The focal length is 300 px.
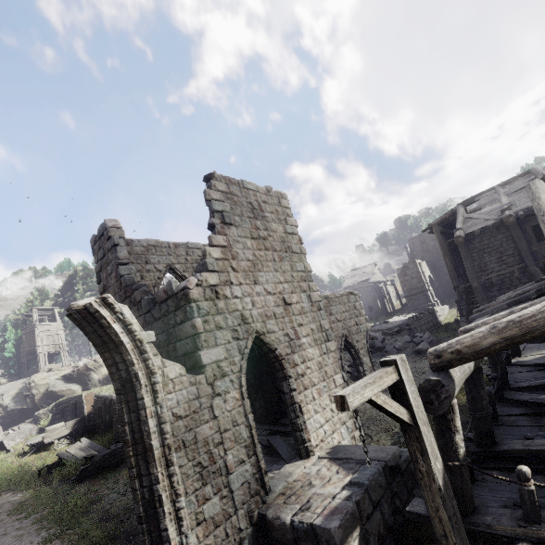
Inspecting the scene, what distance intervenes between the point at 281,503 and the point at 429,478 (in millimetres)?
4495

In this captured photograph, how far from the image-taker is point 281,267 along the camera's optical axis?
436 inches

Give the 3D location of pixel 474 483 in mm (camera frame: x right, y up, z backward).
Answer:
(3979, -4170, -5654)

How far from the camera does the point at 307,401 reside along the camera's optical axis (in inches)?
374

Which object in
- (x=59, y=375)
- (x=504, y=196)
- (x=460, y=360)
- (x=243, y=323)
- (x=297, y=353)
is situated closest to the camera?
(x=460, y=360)

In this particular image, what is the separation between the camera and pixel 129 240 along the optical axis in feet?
43.5

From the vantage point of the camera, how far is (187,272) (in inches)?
583

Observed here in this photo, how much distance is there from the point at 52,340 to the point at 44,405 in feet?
38.0

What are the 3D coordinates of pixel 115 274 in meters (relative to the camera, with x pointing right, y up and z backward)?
(-5.77, -0.10, -10.99)

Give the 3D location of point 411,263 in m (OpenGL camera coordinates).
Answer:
(16.50, 1.01, -35.10)

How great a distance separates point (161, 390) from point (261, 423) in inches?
334

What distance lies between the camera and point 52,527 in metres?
10.1

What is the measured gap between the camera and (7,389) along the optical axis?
107ft

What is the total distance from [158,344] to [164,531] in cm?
460

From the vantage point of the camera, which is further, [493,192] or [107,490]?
[493,192]

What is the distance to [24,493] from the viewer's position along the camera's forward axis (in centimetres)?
1345

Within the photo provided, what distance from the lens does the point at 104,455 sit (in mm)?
14626

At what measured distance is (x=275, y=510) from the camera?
6.66 meters

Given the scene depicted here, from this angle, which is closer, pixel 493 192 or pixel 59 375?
pixel 493 192

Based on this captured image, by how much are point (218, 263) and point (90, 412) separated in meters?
22.2

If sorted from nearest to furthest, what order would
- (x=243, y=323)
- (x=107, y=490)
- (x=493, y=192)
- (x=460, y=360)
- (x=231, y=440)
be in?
(x=460, y=360) → (x=231, y=440) → (x=243, y=323) → (x=107, y=490) → (x=493, y=192)

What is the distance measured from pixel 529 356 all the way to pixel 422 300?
22.6m

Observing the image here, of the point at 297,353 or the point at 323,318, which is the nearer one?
the point at 297,353
